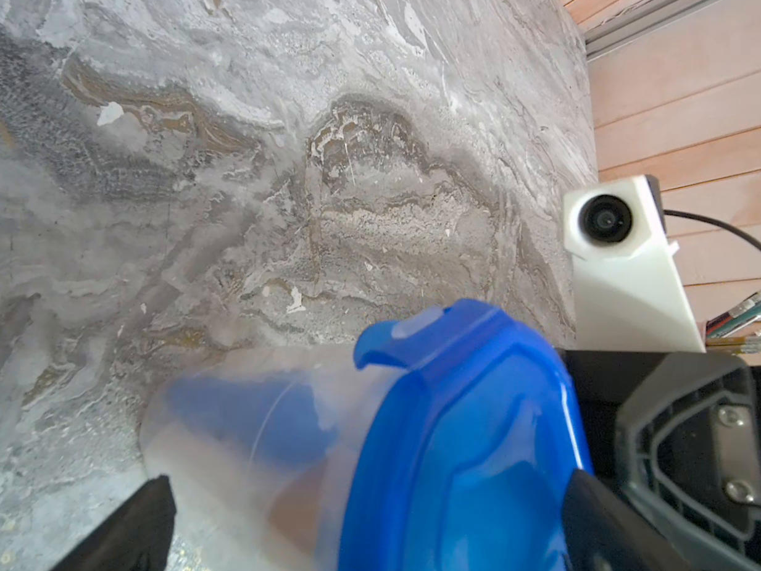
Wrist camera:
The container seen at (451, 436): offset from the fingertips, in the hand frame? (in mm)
Head 17 mm to the right, 20 mm up and 3 mm back.
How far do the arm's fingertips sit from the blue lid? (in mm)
I'd put it at 20 mm.
